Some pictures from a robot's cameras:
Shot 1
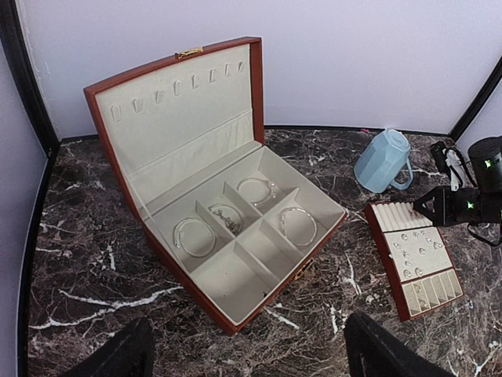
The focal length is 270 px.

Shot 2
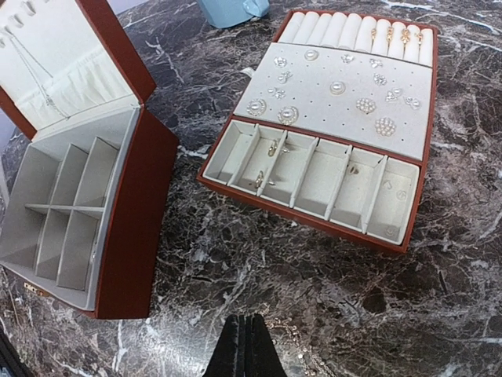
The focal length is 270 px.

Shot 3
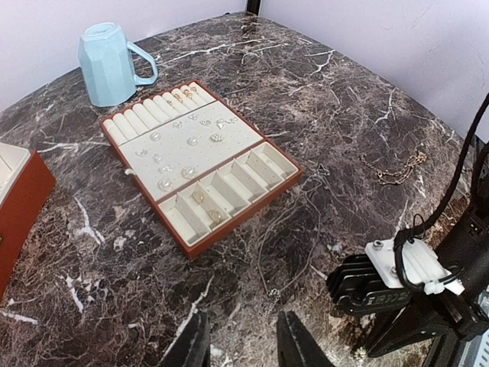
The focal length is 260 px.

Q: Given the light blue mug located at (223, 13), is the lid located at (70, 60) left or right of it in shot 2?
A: left
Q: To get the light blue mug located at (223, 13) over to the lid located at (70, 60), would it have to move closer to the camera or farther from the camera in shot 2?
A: closer
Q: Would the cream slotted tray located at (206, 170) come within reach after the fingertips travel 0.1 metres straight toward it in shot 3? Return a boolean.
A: false
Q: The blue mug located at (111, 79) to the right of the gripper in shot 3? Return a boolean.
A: false
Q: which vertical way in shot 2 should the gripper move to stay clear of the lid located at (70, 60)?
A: down
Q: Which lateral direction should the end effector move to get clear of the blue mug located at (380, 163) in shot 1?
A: left
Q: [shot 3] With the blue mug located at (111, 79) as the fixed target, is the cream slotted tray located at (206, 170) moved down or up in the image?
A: up
